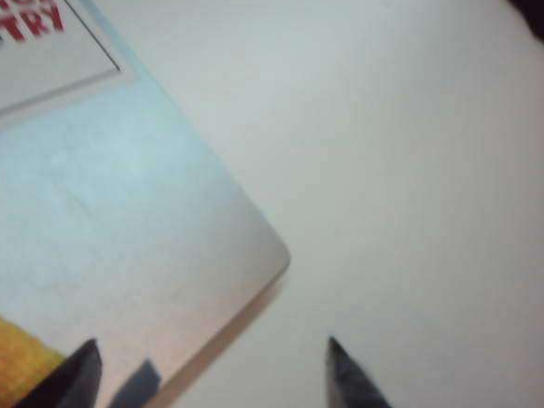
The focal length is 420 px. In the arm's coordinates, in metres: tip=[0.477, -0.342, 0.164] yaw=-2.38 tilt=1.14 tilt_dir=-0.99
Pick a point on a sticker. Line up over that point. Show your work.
Sticker: at (31, 52)
Spot straight below the gripper: (138, 405)
Offset right in the picture ≈ -0.081 m
Offset up in the picture ≈ 0.151 m
Picture right, in the arm's axes = (cos(yaw), sin(yaw)) = (cos(-2.38), sin(-2.38)) = (-0.724, -0.690)
Picture up, in the arm's axes = (-sin(yaw), cos(yaw)) = (0.690, -0.724)
Move = offset right · picture right + offset up · picture up = -0.081 · (-0.724, -0.690) + 0.151 · (0.690, -0.724) = (0.163, -0.053) m
New position = tip + move = (0.477, -0.342) + (0.163, -0.053) = (0.640, -0.395) m
Length of the move = √(0.163² + (-0.053)²) = 0.171 m
Lined up before moving (within 0.02 m)? 0.171 ≥ 0.02, so no
